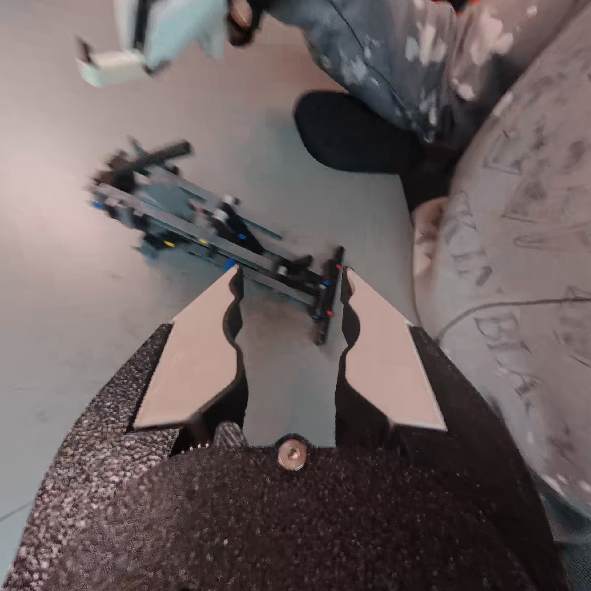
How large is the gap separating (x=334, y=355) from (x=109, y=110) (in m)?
0.320

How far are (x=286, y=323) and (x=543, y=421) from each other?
203 millimetres

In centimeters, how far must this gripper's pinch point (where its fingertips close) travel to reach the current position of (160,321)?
11.3

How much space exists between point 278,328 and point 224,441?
0.503 feet

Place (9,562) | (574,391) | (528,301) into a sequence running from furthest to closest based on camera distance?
(528,301) → (574,391) → (9,562)

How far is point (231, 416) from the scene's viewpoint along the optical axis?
0.072 metres

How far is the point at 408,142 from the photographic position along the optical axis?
334 mm

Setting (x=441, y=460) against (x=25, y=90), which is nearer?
(x=441, y=460)

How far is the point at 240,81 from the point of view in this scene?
0.317 metres

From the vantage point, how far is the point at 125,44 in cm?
15.0

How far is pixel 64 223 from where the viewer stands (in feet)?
0.632

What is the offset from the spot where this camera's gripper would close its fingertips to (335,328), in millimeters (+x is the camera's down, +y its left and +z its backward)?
(45, -36, -72)

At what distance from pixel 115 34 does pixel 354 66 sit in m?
0.275

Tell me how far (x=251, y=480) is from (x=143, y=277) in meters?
0.191

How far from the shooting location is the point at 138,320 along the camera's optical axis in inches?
7.19

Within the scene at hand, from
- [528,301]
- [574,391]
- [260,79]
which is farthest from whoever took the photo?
[260,79]

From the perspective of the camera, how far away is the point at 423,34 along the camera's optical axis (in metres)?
0.261

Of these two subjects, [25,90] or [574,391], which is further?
[25,90]

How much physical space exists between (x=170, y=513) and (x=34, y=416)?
172 millimetres

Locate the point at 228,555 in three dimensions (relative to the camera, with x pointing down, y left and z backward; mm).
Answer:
(41, 11, -39)

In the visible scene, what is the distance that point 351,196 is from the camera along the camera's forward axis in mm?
297

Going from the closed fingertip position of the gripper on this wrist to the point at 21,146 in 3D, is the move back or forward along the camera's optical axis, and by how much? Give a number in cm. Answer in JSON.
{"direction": "forward", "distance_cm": 5.2}

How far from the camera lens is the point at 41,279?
17.4 centimetres

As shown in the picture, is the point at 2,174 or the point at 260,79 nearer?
the point at 2,174

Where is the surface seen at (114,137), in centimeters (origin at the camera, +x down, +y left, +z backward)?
(-14.9, 17.0, -23.4)

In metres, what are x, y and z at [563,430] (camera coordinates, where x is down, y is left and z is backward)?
(0.094, -0.186, -0.172)

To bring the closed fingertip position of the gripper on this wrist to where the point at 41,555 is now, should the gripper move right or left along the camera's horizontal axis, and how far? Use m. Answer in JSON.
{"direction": "left", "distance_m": 0.043}
